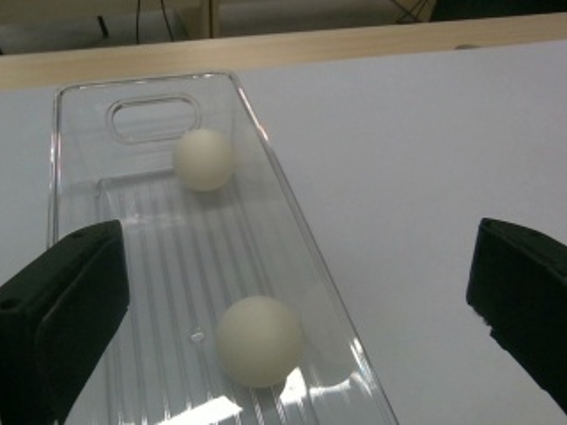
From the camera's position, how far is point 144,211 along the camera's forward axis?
0.243m

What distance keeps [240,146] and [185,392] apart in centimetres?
17.7

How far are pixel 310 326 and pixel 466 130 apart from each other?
0.770 ft

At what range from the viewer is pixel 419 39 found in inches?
18.77

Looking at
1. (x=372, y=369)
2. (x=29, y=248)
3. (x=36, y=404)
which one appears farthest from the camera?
(x=29, y=248)

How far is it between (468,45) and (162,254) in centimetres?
45.2

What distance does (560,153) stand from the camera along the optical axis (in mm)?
337

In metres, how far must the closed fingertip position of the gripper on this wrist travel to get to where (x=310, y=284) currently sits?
0.120

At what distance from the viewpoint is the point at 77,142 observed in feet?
0.881

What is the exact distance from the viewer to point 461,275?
0.805 ft

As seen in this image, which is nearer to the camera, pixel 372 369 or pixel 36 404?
pixel 36 404

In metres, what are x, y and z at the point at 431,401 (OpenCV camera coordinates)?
(0.073, 0.094, 0.195)

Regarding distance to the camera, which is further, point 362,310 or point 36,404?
point 362,310

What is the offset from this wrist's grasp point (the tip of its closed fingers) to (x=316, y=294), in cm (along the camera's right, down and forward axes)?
(1.6, 4.0, 11.0)

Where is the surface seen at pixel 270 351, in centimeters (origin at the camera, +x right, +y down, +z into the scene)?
(-0.6, 6.0, 16.5)

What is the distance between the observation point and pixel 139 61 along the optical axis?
0.385 metres

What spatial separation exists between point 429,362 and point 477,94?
27.9cm

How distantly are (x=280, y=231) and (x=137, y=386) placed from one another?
0.121 metres

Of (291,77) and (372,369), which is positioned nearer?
(372,369)

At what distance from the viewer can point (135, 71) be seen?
0.372 m

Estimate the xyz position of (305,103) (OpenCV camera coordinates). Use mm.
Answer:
(19, -95, 337)

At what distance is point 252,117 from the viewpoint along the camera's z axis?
20.6 cm

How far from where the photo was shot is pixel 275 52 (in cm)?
42.2

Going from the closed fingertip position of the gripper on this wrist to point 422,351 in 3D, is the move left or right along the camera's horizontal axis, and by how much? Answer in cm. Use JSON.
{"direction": "right", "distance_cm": 7.2}

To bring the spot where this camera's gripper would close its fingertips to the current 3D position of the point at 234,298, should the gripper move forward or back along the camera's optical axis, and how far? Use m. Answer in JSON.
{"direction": "forward", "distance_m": 0.102}

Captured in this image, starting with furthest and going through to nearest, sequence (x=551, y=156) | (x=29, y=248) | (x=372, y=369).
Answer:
(x=551, y=156), (x=29, y=248), (x=372, y=369)

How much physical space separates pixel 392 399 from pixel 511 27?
0.531 meters
